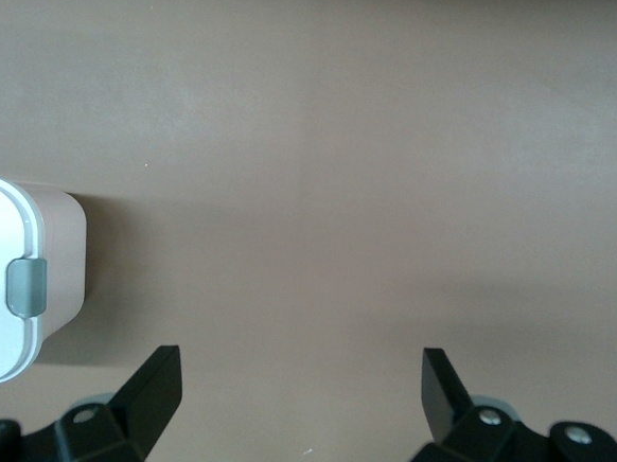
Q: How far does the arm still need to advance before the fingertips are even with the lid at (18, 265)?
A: 11.0 inches
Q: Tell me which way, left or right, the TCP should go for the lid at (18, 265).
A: left
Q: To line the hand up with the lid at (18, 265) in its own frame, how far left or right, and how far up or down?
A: 13.0 inches left, 1.3 inches down
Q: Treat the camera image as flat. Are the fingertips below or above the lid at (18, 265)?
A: below
